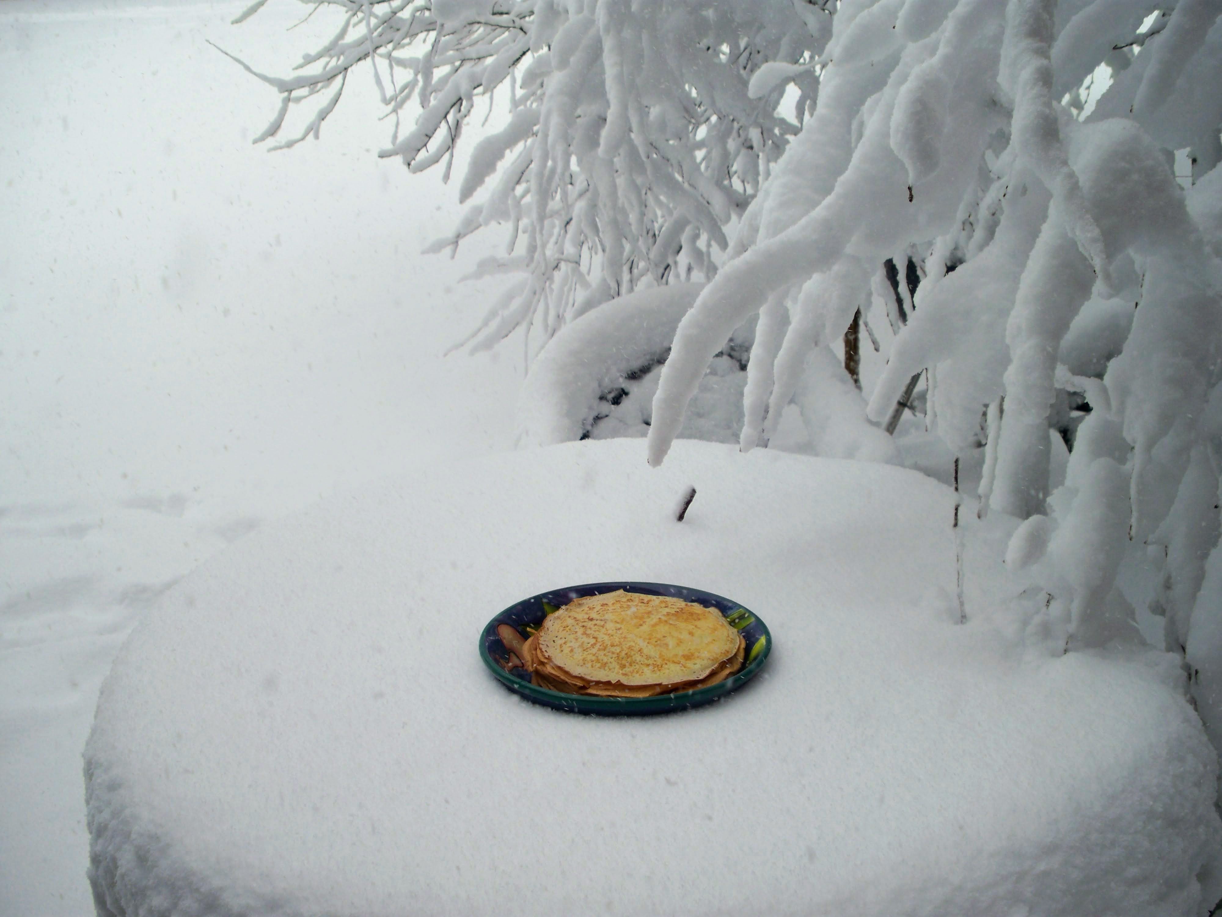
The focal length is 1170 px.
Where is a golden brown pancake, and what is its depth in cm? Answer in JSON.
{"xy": [632, 646], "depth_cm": 106.1}
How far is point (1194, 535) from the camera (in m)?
1.097
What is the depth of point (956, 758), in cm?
91.4
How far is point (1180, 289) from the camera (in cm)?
100.3
